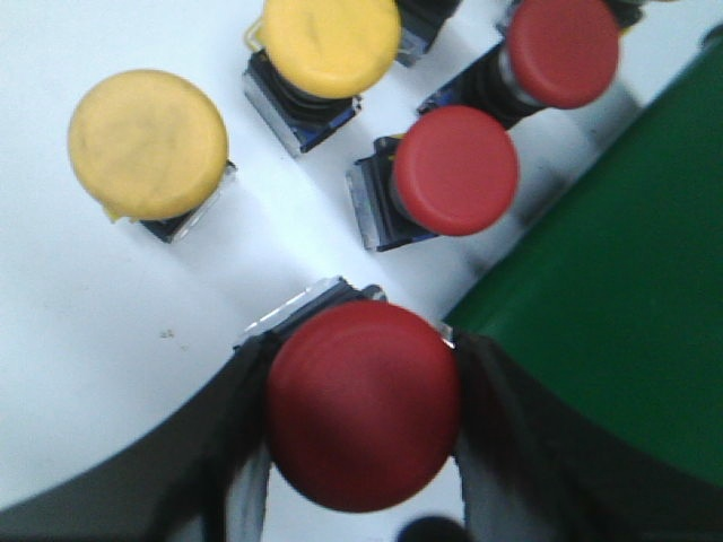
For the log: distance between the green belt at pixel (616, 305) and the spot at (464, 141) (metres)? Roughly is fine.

0.08 m

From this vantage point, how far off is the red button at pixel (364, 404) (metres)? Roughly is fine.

0.11 m

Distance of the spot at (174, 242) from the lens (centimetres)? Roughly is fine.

21 cm

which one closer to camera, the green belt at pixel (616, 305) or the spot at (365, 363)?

the spot at (365, 363)

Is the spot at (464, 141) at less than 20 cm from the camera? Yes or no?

yes

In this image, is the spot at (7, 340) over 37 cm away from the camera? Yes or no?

no

